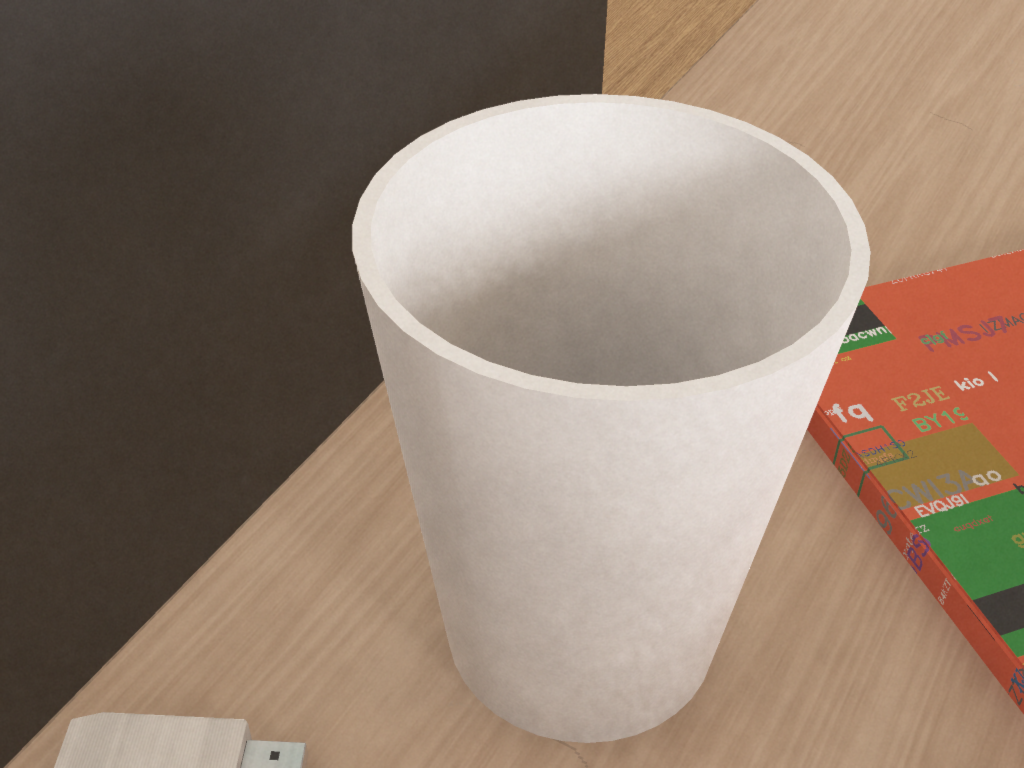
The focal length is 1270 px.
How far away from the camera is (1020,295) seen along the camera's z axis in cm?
35.5

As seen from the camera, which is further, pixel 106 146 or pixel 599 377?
pixel 106 146

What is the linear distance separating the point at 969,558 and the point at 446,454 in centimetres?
14.2

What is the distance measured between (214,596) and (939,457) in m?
0.175

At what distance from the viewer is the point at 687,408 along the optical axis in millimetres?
181

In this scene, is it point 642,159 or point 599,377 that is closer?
point 642,159

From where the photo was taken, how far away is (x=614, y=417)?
0.181 metres

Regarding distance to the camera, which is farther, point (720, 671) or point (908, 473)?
point (908, 473)

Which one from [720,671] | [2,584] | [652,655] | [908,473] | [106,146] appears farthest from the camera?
[2,584]

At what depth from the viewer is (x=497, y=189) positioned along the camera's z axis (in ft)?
0.796

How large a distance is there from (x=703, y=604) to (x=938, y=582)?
82 mm

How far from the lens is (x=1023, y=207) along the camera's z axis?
40.3 cm

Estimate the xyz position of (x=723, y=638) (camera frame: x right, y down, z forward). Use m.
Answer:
(0.047, 0.056, 0.280)

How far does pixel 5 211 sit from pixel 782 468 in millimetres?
250

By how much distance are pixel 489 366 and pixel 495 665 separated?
87 mm

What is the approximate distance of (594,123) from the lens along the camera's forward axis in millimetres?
240

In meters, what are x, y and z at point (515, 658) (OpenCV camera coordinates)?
(0.001, 0.052, 0.241)

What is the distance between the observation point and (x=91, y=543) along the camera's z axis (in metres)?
0.451

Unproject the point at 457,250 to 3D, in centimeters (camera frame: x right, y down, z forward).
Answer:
(-1.0, -2.6, 24.3)

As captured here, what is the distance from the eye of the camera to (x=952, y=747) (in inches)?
10.26

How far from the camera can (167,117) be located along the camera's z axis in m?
0.408

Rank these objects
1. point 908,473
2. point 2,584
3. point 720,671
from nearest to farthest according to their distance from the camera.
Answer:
point 720,671 < point 908,473 < point 2,584

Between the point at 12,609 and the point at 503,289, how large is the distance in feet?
0.838
